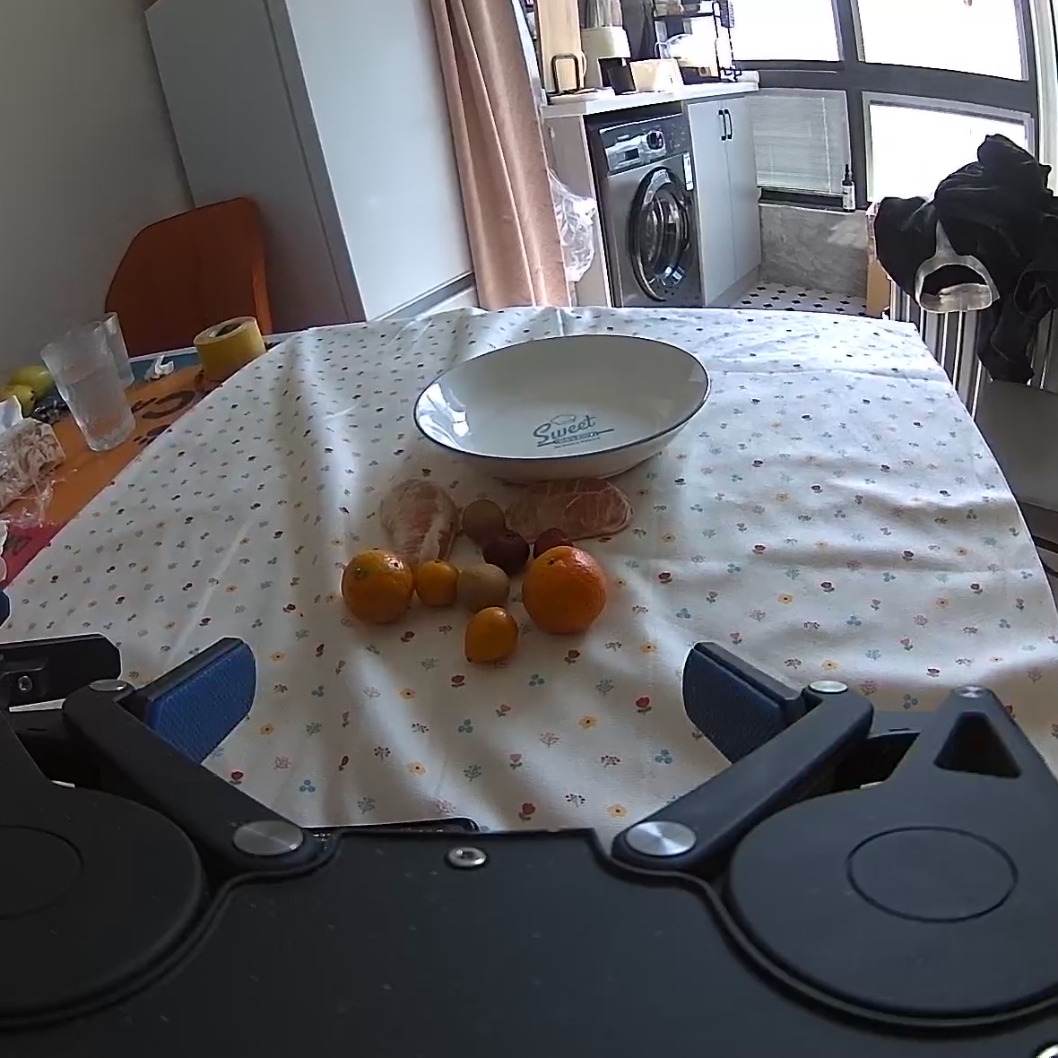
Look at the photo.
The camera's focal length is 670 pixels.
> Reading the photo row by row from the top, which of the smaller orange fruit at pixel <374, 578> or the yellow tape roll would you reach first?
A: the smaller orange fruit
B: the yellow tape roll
B
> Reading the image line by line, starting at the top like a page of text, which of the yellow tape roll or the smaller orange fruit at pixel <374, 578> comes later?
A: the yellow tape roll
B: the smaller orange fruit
B
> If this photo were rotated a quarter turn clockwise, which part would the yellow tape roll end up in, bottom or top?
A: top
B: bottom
A
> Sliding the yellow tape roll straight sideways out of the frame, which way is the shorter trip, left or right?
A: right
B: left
B
